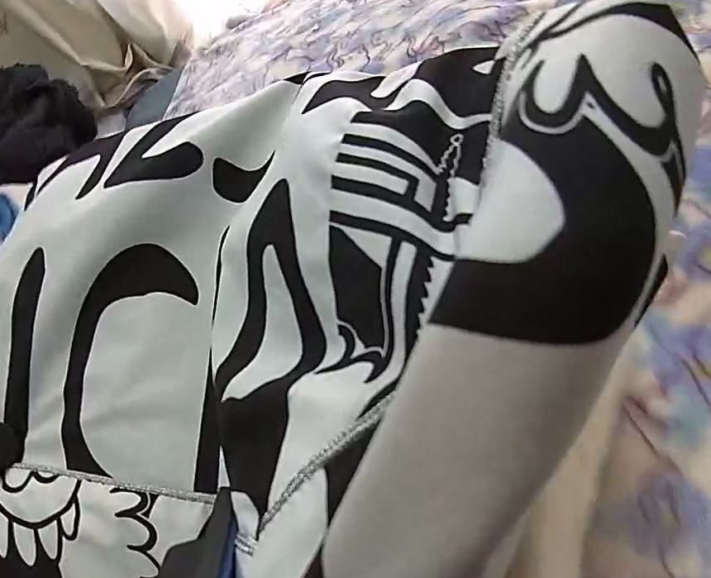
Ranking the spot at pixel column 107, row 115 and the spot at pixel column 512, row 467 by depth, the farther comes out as the spot at pixel column 107, row 115.
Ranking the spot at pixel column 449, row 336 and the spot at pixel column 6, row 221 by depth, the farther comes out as the spot at pixel column 6, row 221.
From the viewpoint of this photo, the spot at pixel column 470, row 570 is 0.05 m away.
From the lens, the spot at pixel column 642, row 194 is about 0.05 m away.
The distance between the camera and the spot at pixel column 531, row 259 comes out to 0.05 m.
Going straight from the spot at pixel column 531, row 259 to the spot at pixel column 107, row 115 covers 1.09 m.
